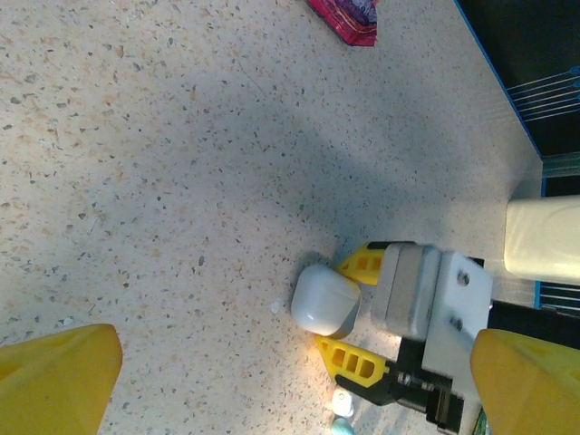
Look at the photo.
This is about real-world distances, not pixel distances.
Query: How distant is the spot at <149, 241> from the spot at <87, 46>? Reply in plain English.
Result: About 0.095 m.
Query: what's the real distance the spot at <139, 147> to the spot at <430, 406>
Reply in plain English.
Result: My estimate is 0.210 m.
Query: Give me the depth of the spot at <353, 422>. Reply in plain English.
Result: About 0.286 m from the camera.
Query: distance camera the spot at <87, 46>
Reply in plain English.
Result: 0.161 m or so.
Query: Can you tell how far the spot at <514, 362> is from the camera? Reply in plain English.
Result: 0.075 m.
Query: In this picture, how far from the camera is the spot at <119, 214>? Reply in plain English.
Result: About 0.169 m.
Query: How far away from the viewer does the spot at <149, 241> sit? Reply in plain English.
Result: Looks like 0.178 m.
